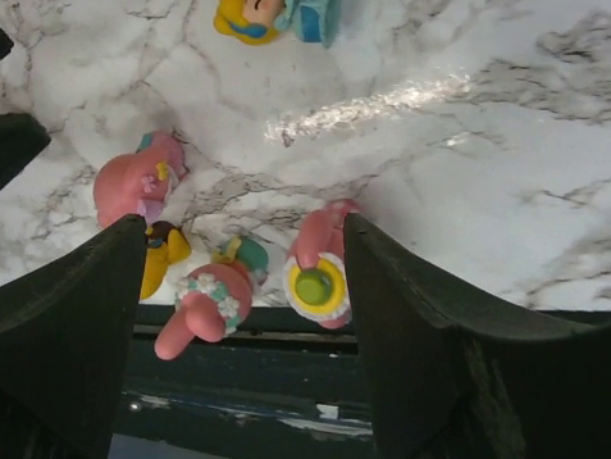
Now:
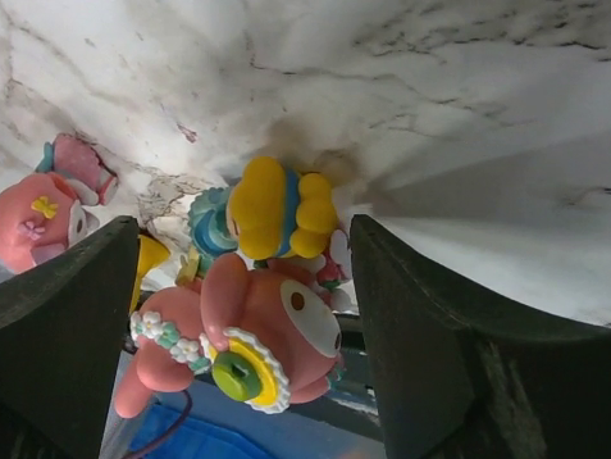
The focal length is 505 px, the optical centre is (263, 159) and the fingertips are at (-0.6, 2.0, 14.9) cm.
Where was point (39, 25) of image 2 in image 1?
[210, 46]
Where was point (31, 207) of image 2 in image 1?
[155, 166]
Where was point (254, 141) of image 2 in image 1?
[340, 150]
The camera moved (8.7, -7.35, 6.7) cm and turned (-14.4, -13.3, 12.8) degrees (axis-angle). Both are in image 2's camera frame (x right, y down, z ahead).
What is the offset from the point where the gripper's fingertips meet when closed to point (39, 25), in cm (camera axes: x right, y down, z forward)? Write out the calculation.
In image 1: (210, 46)
Lens distortion: small
Without the rotation = (210, 46) rotated by (14.4, 13.3, -12.8) degrees = (287, -94)
Shift in x = 287 - 39 = 248 px
Pixels from centre = 287 - 263 = 24 px
Depth = (focal length * move right - pixels from centre * move ahead) / shift = (505 * 8.7 - 24 * 6.7) / 248 = (4393.5 - 160.8) / 248 = 4232.7 / 248 = 17.1 cm
Right of the camera = (x - centre x) * depth / focal length = (39 - 263) * 17.1 / 505 = -7.6 cm
Down from the camera = (y - centre y) * depth / focal length = (25 - 159) * 17.1 / 505 = -4.5 cm
From the fingertips = (right, down, depth) - fingertips = (-7.6, -4.5, 17.1) - (-0.6, 2.0, 14.9) = (-7.0, -6.5, 2.2) cm
Between the fingers? no
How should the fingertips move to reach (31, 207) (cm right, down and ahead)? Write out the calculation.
In image 1: (155, 166)
Lens distortion: small
Without the rotation = (155, 166) rotated by (14.4, 13.3, -12.8) degrees = (262, 50)
Shift in x = 262 - 31 = 231 px
Pixels from centre = 262 - 263 = -1 px
Depth = (focal length * move right - pixels from centre * move ahead) / shift = (505 * 8.7 - (-1) * 6.7) / 231 = (4393.5 - (-6.7)) / 231 = 4400.2 / 231 = 19.0 cm
Right of the camera = (x - centre x) * depth / focal length = (31 - 263) * 19.0 / 505 = -8.7 cm
Down from the camera = (y - centre y) * depth / focal length = (207 - 159) * 19.0 / 505 = 1.8 cm
From the fingertips = (right, down, depth) - fingertips = (-8.7, 1.8, 19.0) - (-0.6, 2.0, 14.9) = (-8.1, -0.2, 4.1) cm
Between the fingers? no
